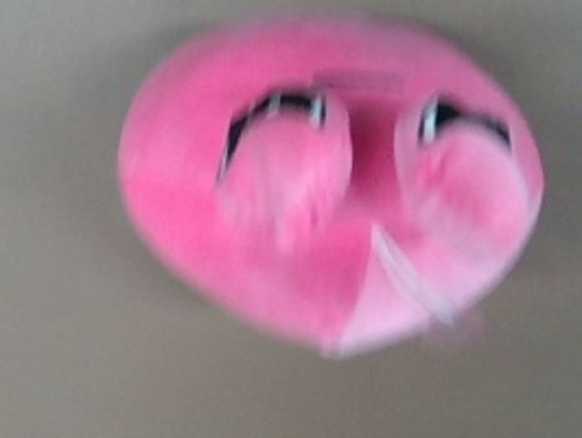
- How far are the point at [447, 351] and the point at [189, 108] from each other?
A) 9.1 in B) 5.9 in C) 21.8 in D) 14.1 in
- A)
- depth from camera for the point at [60, 228]
A) 18.1 in B) 26.5 in
- A)
- Could you estimate how far the point at [189, 108] is from the camera?
A) 13.3 in B) 24.8 in C) 7.2 in D) 3.8 in
- A)
- Now determine: the point at [447, 351] or the point at [169, 235], which is farther from the camera?
A) the point at [447, 351] B) the point at [169, 235]
- A)
- depth check: the point at [342, 270] vs the point at [127, 241], which is farther
A) the point at [127, 241] B) the point at [342, 270]
- A)
- Compute the norm of the vector from the point at [180, 160] to the point at [169, 235].
A) 0.4 in B) 1.6 in C) 0.8 in D) 0.2 in
- B)
